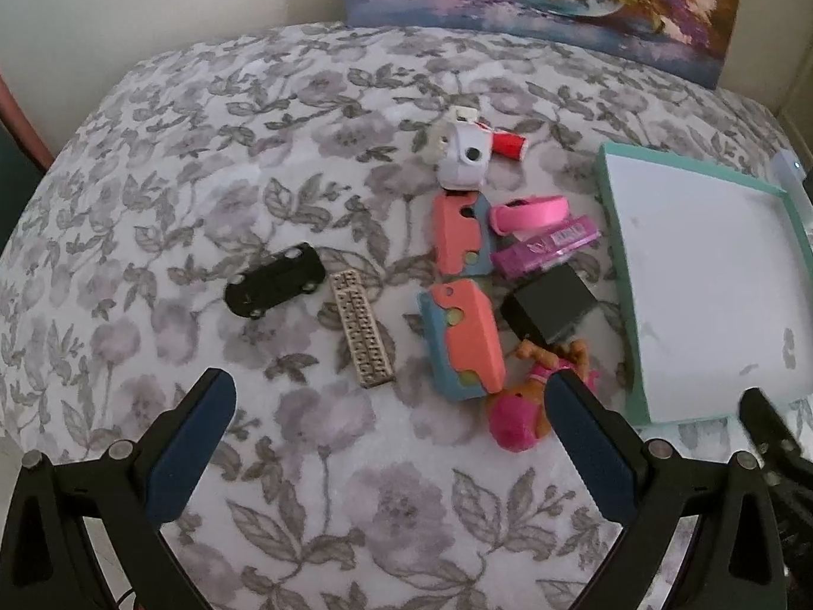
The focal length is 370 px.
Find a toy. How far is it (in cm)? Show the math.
Position in the image: (460, 331)
Opposite edges: (451, 282), (474, 397)
Span in the image = √((474 - 451)² + (397 - 282)²) = 117 px
Real span ≈ 7.0 cm
Depth = focal length × real span / span in the image = 370 × 7.0 / 117 = 22.1 cm
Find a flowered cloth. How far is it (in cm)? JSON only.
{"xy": [341, 506], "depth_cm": 19.0}
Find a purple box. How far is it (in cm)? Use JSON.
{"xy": [546, 248], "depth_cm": 22.0}
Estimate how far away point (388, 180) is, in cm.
30.7
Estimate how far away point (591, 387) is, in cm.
19.2
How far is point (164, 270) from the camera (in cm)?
28.7
